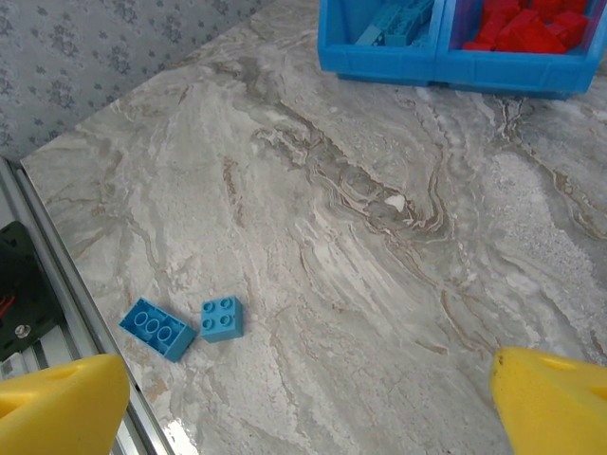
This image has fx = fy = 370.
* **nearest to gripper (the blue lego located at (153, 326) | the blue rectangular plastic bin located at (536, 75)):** The blue lego
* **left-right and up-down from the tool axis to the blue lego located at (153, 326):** Left by 13.9 cm; down by 15.3 cm
